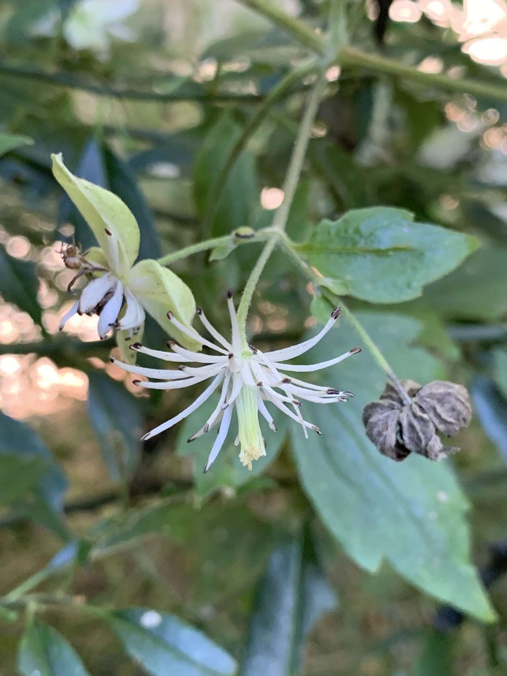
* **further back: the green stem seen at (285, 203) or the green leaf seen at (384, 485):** green leaf
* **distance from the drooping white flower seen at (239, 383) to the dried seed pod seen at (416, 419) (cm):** 1.8
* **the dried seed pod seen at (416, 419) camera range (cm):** 7.3
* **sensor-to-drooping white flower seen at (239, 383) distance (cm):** 7.2
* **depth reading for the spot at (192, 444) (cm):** 9.6
